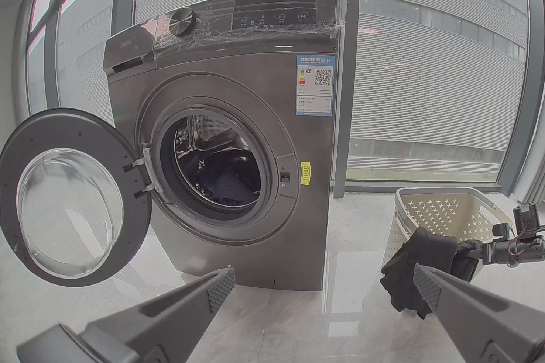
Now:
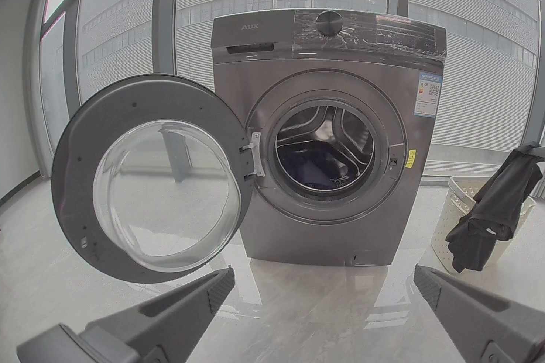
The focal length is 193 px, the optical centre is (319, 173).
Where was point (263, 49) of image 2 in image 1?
[138, 63]
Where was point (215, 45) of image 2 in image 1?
[106, 66]
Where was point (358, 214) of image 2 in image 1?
[261, 237]
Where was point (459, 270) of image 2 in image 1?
[399, 309]
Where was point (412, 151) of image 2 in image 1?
[306, 163]
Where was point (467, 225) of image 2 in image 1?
[407, 255]
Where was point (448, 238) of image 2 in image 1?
[384, 270]
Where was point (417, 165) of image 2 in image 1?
[316, 181]
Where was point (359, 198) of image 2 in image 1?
[257, 219]
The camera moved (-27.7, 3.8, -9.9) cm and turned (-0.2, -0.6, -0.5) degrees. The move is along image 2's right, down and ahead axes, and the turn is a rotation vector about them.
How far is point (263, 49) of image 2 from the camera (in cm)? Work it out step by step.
Same point in image 1: (138, 63)
Lens distortion: too large to triangulate
Depth by eye ~ 39.3 cm
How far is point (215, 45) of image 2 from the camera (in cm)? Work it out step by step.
Same point in image 1: (106, 66)
Lens distortion: too large to triangulate
Depth by eye ~ 37.8 cm
